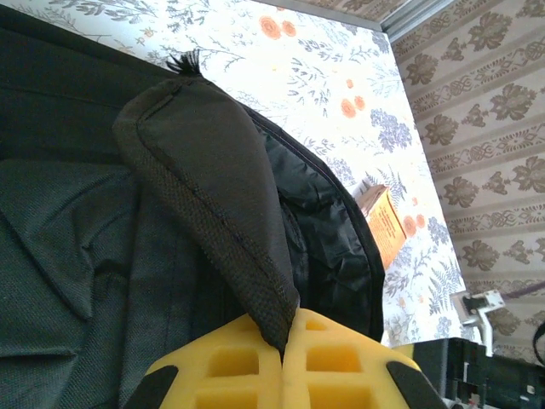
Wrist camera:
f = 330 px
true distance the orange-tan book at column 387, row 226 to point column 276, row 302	48.6 cm
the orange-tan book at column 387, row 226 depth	52.5 cm
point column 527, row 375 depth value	35.3 cm
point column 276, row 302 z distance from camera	7.2 cm
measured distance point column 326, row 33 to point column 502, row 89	35.1 cm
